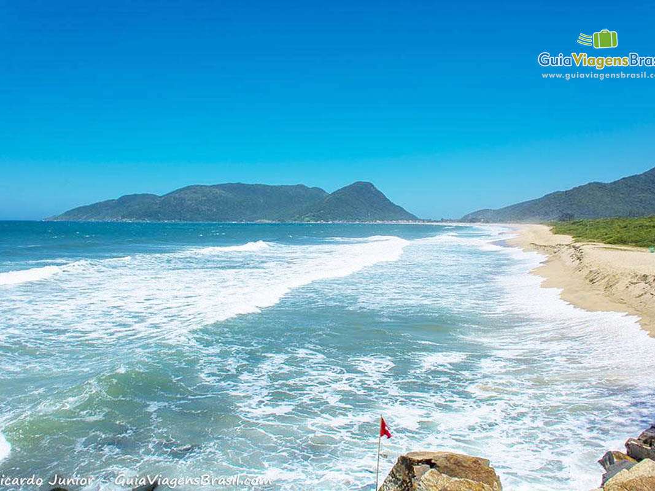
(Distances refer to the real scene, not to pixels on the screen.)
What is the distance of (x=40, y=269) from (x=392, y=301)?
20.4 meters

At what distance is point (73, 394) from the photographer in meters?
8.29

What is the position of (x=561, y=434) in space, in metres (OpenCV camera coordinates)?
(3.38, 2.73, 6.48)

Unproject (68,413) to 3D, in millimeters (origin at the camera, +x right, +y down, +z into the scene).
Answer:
(-4218, 2740, 7519)

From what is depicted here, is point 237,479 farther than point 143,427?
No

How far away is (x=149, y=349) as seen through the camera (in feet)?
36.7

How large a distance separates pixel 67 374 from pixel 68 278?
16186mm

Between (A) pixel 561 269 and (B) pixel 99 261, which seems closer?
(A) pixel 561 269

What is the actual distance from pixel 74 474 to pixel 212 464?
5.59 feet

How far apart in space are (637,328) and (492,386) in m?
5.77

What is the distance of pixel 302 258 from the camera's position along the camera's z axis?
1458 inches

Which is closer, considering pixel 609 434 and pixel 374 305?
pixel 609 434

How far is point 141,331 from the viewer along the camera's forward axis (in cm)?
1307

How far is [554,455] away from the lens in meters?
5.93

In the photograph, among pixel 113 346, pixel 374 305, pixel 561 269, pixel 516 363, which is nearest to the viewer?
pixel 516 363

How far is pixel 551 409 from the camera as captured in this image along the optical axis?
289 inches

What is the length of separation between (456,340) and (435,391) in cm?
349

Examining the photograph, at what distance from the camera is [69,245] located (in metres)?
49.6

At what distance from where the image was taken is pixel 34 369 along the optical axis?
9.78m

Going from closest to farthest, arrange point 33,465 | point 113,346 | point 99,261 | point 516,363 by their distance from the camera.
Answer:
point 33,465
point 516,363
point 113,346
point 99,261

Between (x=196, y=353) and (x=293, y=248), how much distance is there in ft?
131

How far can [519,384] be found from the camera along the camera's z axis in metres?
8.46

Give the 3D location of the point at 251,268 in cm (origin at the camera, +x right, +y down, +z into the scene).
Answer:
(-478, 147, 2897)
